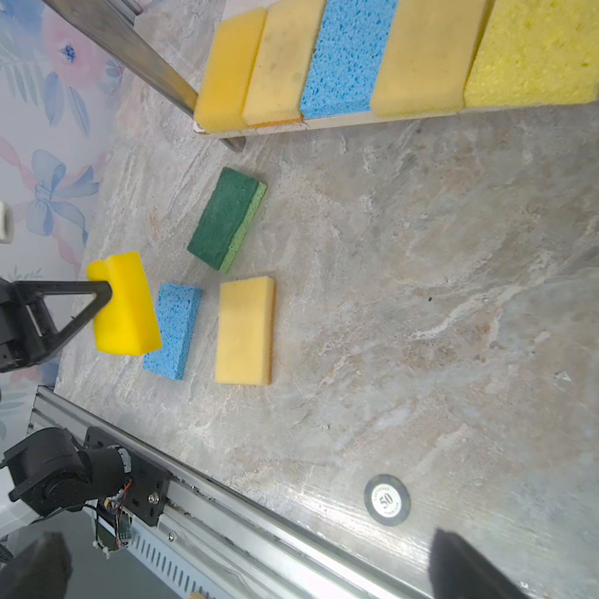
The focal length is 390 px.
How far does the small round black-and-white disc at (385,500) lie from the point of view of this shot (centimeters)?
34.3 cm
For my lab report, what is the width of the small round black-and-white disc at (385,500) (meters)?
0.039 m
